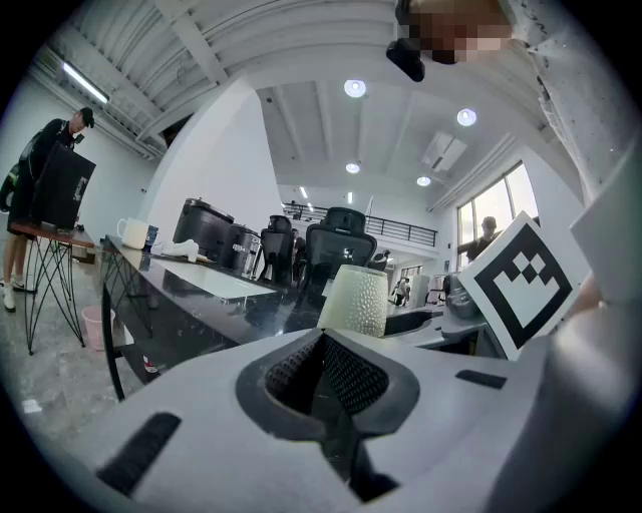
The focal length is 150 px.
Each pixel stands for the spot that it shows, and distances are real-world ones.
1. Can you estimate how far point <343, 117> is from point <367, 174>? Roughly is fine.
Best guess: 2.5 m.
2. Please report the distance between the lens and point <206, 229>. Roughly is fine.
The depth is 1.3 m.
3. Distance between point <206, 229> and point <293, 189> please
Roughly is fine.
6.0 m
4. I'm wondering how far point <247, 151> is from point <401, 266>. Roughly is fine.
That's roughly 7.2 m.
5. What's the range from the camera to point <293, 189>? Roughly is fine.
6.6 m, roughly.
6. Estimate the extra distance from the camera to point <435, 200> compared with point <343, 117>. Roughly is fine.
Roughly 1.6 m farther from the camera.
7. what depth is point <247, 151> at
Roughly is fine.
It's 2.2 m away.
